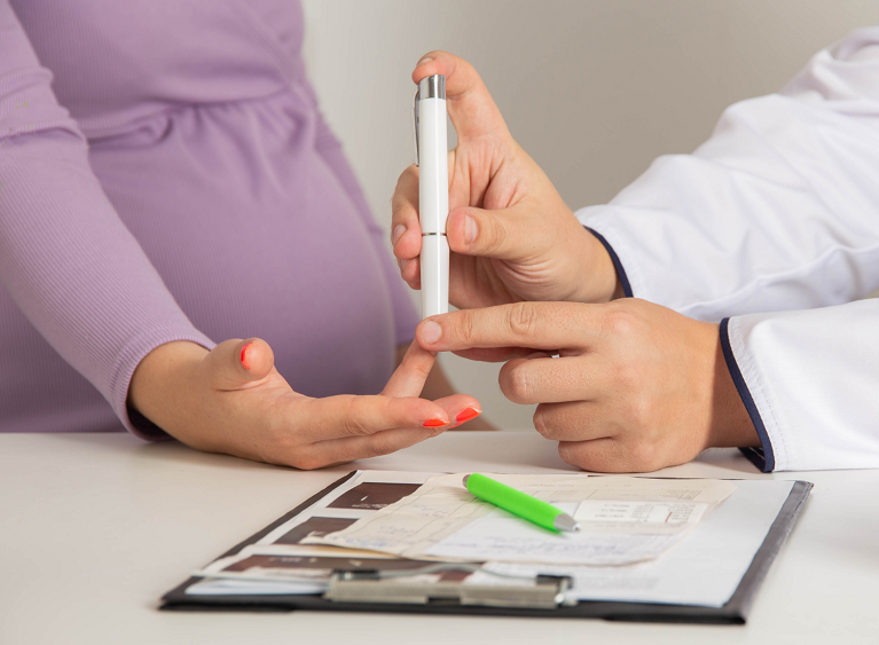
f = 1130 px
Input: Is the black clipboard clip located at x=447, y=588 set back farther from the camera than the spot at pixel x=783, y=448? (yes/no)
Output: no
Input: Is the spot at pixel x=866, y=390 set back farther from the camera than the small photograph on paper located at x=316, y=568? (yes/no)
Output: yes
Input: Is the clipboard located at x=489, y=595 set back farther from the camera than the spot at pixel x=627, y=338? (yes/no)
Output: no
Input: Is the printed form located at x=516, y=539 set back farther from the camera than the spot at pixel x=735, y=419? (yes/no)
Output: no
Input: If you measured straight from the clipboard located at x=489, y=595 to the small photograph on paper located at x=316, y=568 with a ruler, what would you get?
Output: roughly 70 millimeters
